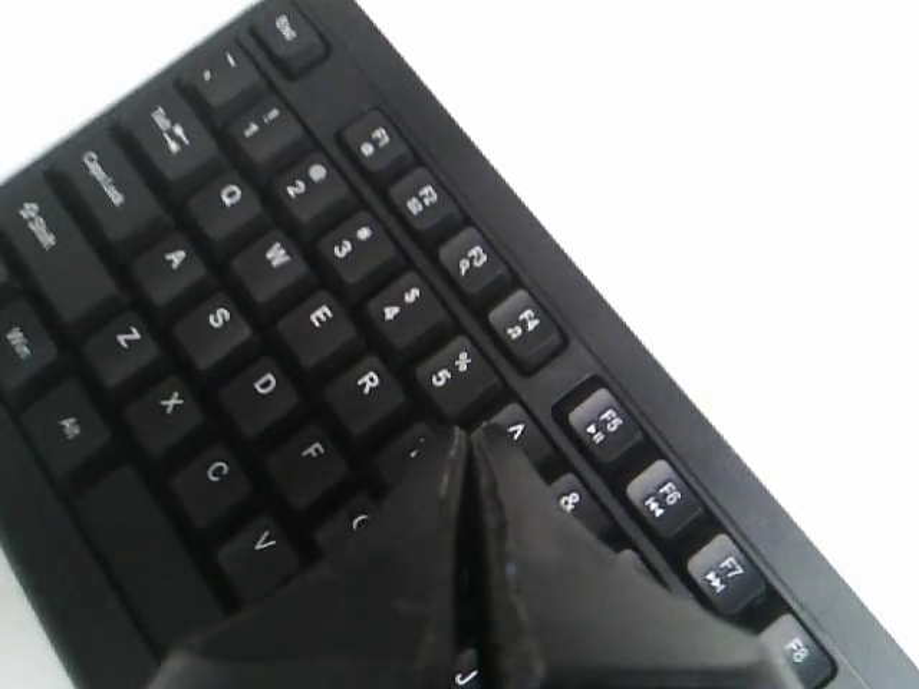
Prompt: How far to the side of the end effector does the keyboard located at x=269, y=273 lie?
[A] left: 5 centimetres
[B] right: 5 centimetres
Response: [A] left: 5 centimetres

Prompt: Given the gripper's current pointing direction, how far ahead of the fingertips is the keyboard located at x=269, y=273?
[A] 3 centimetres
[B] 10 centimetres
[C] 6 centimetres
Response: [C] 6 centimetres

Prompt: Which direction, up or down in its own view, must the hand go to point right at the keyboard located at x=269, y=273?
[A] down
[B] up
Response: [B] up

